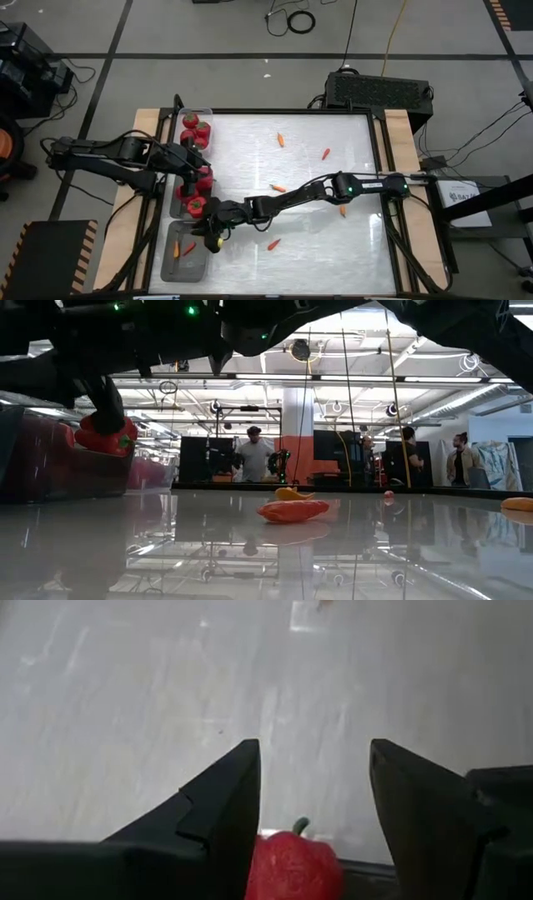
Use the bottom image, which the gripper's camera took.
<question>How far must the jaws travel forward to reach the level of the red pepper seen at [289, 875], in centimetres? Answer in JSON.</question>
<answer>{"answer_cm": 4.7}</answer>
